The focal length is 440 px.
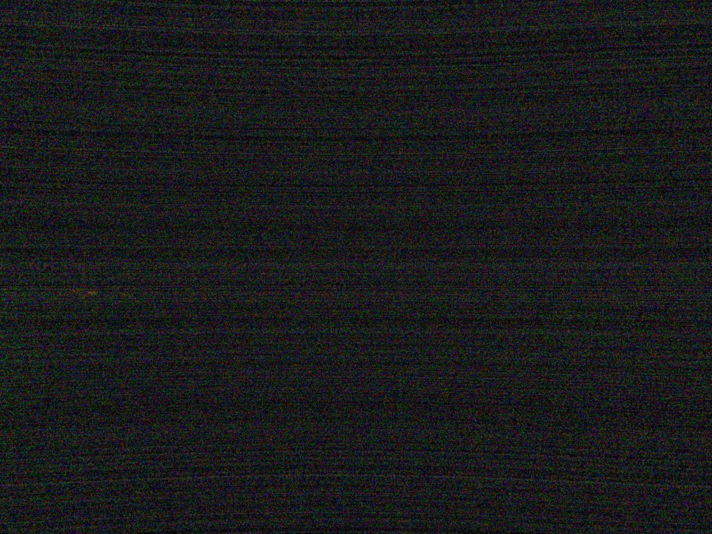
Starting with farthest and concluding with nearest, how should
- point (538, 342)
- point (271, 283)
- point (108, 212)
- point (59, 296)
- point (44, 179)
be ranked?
point (44, 179)
point (108, 212)
point (59, 296)
point (271, 283)
point (538, 342)

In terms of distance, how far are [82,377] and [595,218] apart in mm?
14855

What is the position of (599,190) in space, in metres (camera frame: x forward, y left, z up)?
(14.96, -7.98, 2.42)

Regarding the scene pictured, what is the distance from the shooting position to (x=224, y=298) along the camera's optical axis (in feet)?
68.4

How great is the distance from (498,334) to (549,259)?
381 cm

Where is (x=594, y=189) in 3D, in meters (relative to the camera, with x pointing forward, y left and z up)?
(15.54, -8.14, 2.55)

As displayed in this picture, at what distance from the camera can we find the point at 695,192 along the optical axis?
44.2 ft

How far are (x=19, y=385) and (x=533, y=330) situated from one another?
38.0ft

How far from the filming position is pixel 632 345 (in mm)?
9757

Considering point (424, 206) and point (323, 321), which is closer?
point (323, 321)

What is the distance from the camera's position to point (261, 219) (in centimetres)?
2157

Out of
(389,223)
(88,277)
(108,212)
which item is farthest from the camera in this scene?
(108,212)

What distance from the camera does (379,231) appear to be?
17.4m

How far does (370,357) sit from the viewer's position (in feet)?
27.0

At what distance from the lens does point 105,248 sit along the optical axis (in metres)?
25.0

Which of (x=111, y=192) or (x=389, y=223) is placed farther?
(x=111, y=192)

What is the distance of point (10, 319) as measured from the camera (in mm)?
14580

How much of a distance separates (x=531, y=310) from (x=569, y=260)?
10.8 ft

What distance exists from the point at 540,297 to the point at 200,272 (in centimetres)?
1682

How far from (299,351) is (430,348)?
9.05 feet

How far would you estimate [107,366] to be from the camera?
715 centimetres

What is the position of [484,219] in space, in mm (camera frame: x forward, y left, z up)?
(16642, -4752, 1711)

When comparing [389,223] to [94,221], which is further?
[94,221]
